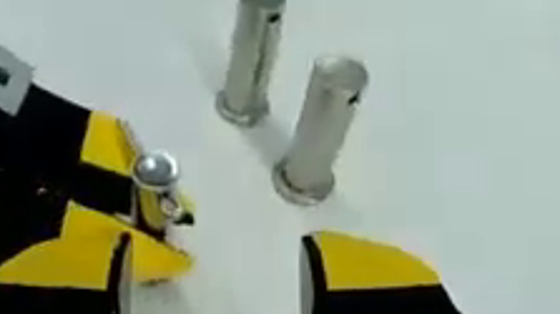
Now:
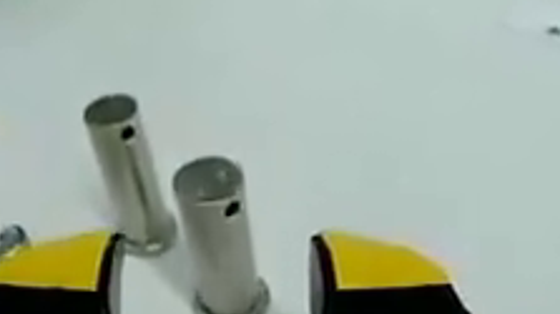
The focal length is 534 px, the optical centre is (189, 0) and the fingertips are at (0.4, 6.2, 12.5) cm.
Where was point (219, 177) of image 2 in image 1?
[354, 73]
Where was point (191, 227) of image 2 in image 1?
[312, 107]
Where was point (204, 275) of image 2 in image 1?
[297, 150]
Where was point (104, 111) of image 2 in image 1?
out of view
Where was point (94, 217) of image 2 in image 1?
[194, 79]
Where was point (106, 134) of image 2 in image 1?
[254, 15]
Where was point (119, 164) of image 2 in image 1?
[251, 38]
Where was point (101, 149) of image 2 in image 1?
[241, 25]
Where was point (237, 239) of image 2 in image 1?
[338, 126]
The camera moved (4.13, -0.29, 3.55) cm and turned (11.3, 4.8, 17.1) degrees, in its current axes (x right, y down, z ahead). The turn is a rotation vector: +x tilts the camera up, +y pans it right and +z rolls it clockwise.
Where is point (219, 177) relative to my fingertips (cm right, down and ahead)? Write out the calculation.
Match in image 1: (354, 73)
Lens distortion: small
Without the rotation = (354, 73) rotated by (-11.3, -4.8, -17.1) degrees = (342, 133)
Parallax in x = 342 − 219 = 123 px
Pixels from centre = 342 − 189 = 153 px
Depth = (focal length × move right − pixels from centre × move ahead) ÷ parallax = (534 × 4.13 − 153 × 3.55) ÷ 123 = (2205.42 − 543.15) ÷ 123 = 1662.27 ÷ 123 = 13.5 cm
Right of the camera ≈ 0.8 cm
Down from the camera ≈ 4.7 cm
Offset = (right, down, depth) − fingertips = (0.8, 4.7, 13.5) − (0.4, 6.2, 12.5) = (0.4, -1.5, 1.0) cm
Would closing now pinch that exact spot? maybe
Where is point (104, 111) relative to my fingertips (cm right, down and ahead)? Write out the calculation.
Match in image 1: out of view, so can't triangulate
Depth by eye ≈ 17.1 cm
Right of the camera = (x − centre x) × depth ÷ focal length = (104 − 189) × 17.1 ÷ 534 = -2.7 cm
Down from the camera = (y − centre y) × depth ÷ focal length = (111 − 0) × 17.1 ÷ 534 = 3.6 cm
Offset = (right, down, depth) − fingertips = (-2.7, 3.6, 17.1) − (0.4, 6.2, 12.5) = (-3.1, -2.6, 4.6) cm
Would closing now pinch that exact spot? no
